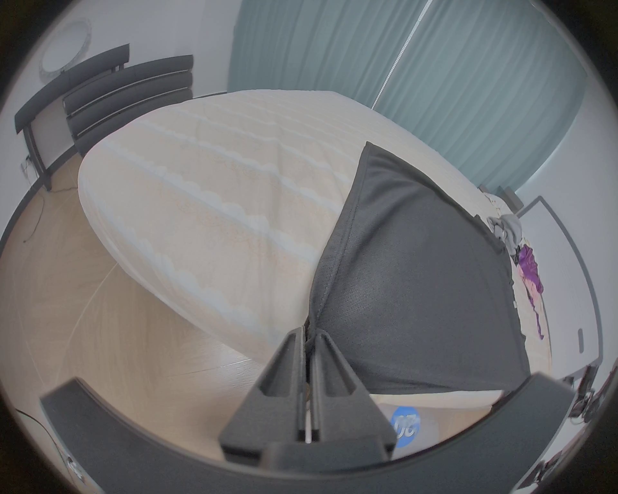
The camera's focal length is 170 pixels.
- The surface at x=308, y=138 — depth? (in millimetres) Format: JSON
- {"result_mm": 283}
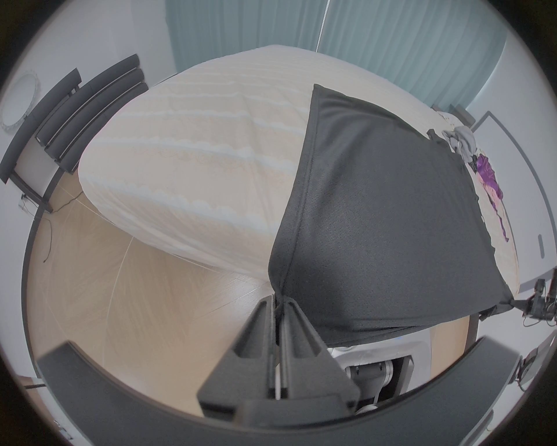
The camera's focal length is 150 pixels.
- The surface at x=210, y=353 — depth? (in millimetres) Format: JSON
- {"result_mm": 394}
